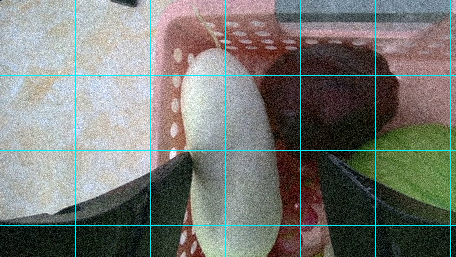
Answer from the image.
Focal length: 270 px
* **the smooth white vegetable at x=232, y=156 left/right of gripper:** Left
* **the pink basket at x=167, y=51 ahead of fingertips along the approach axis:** 4 centimeters
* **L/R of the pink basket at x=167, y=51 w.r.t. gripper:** Left
